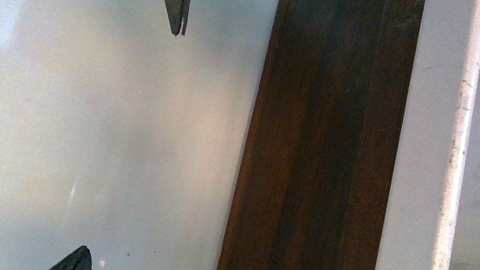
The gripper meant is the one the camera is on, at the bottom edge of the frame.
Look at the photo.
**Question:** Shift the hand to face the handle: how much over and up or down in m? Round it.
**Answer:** Right: 0.04 m; up: 0.03 m

